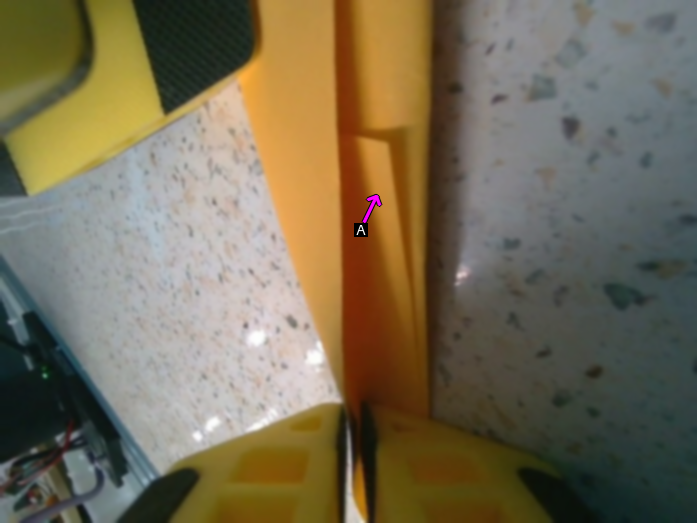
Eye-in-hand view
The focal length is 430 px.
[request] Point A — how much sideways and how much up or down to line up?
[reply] right 0.3 cm, up 5.2 cm
